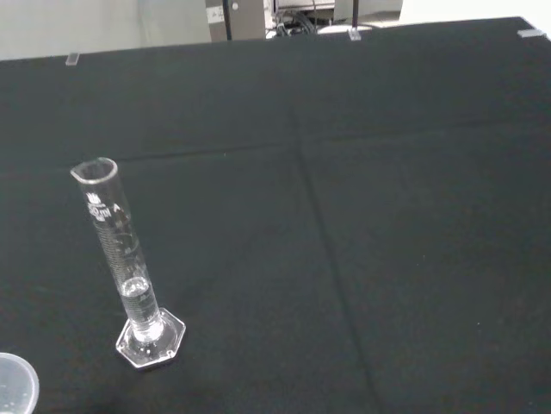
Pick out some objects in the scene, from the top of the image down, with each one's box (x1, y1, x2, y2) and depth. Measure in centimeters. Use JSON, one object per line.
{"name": "clear glass graduated cylinder", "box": [71, 158, 164, 343], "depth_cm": 34.7}
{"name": "translucent plastic container", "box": [0, 353, 39, 414], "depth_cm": 32.3}

